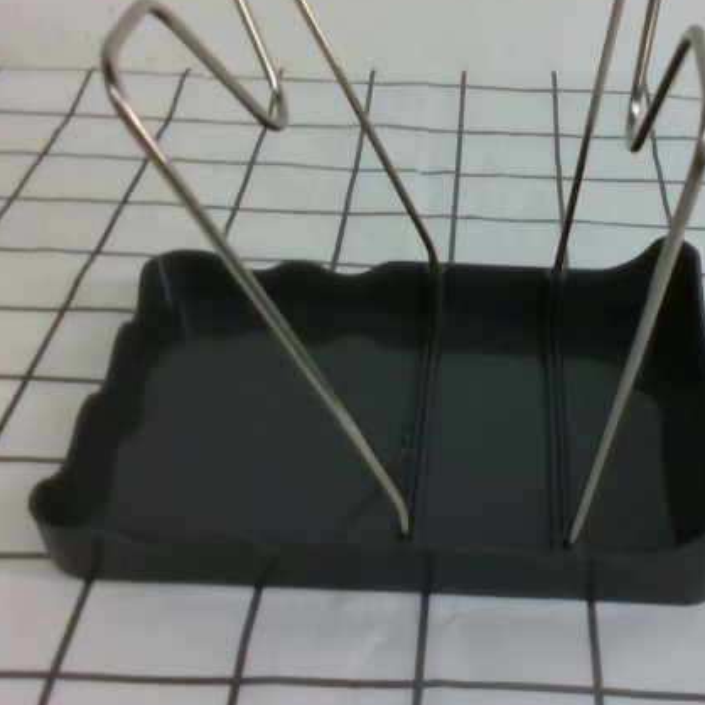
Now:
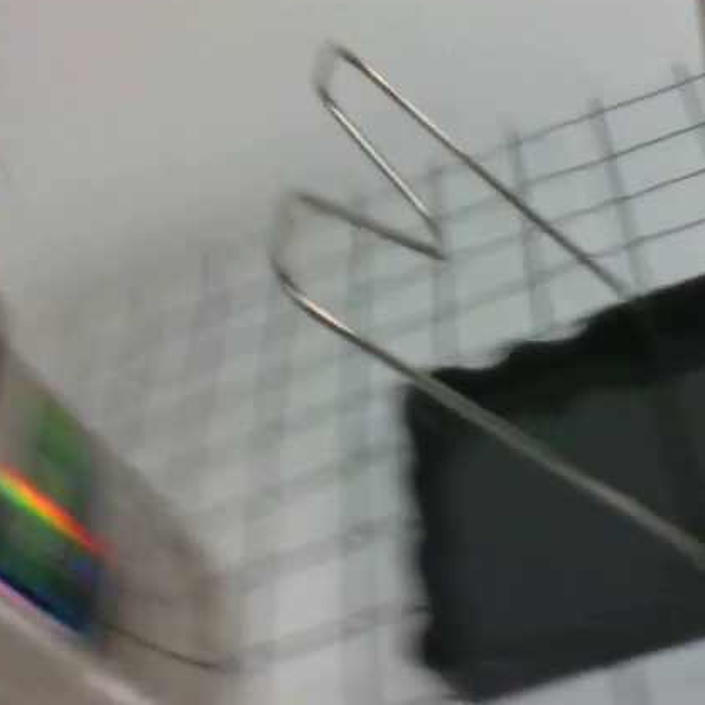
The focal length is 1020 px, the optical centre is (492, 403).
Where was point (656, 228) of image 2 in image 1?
[484, 212]
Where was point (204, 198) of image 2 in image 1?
[22, 6]
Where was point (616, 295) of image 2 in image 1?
[427, 256]
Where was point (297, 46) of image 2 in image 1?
out of view
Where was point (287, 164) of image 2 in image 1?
[127, 6]
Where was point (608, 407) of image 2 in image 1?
[377, 360]
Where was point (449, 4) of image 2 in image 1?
out of view
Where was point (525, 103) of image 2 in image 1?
[397, 48]
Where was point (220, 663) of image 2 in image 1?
out of view
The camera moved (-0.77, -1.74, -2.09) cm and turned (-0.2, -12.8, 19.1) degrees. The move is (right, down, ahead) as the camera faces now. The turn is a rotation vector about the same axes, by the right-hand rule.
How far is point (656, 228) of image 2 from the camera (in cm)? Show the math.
In image 1: (484, 212)
Lens distortion: small
Without the rotation = (484, 212) rotated by (0.2, 12.8, -19.1) degrees = (646, 180)
Shift in y = 180 - 228 = -48 px
Pixels from centre = 180 - 403 = -223 px
Depth = (focal length * move down - pixels from centre * move ahead) / shift = (1020 * (-1.74) - (-223) * (-2.09)) / (-48) = (-1774.8 - 466.07) / (-48) = -2240.87 / (-48) = 46.7 cm
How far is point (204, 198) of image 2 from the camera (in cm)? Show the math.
In image 1: (22, 6)
Lens distortion: small
Without the rotation = (22, 6) rotated by (0.2, 12.8, -19.1) degrees = (179, 161)
Shift in y = 161 - 198 = -37 px
Pixels from centre = 161 - 403 = -242 px
Depth = (focal length * move down - pixels from centre * move ahead) / shift = (1020 * (-1.74) - (-242) * (-2.09)) / (-37) = (-1774.8 - 505.78) / (-37) = -2280.58 / (-37) = 61.6 cm
